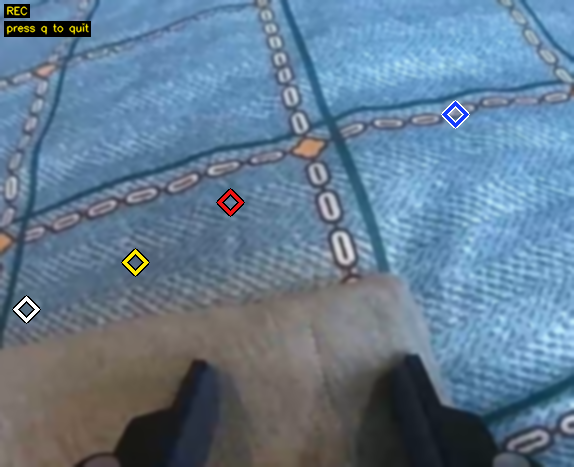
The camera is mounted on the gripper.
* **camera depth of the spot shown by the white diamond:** 0.155 metres
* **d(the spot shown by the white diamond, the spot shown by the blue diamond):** 0.175 metres
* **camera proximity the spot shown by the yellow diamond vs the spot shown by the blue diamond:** the spot shown by the yellow diamond
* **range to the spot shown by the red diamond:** 0.171 metres
